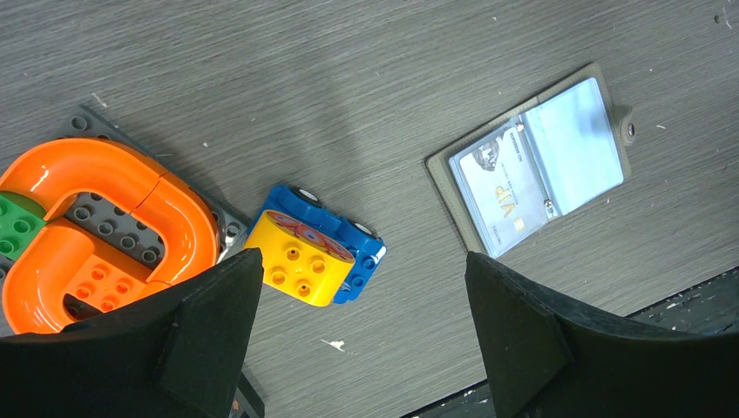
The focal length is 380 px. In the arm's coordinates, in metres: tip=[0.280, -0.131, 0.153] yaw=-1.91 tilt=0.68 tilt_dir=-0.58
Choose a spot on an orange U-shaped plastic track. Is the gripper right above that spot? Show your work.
Orange U-shaped plastic track: at (68, 263)
Where the gripper would land: (329, 195)
Gap right in the image ≈ -0.165 m
Gap up in the image ≈ -0.032 m
Image right, in the arm's axes = (cos(yaw), sin(yaw)) = (cos(-1.91), sin(-1.91)) = (-0.333, -0.943)
Image up, in the arm's axes = (-sin(yaw), cos(yaw)) = (0.943, -0.333)
Move = gap right · image right + gap up · image up = -0.165 · (-0.333, -0.943) + (-0.032) · (0.943, -0.333) = (0.025, 0.166) m
Target = tip + move = (0.280, -0.131) + (0.025, 0.166) = (0.305, 0.035) m
Length of the move = √(0.025² + 0.166²) = 0.168 m
Lined up (within 0.02 m)? 0.168 ≥ 0.02, so no
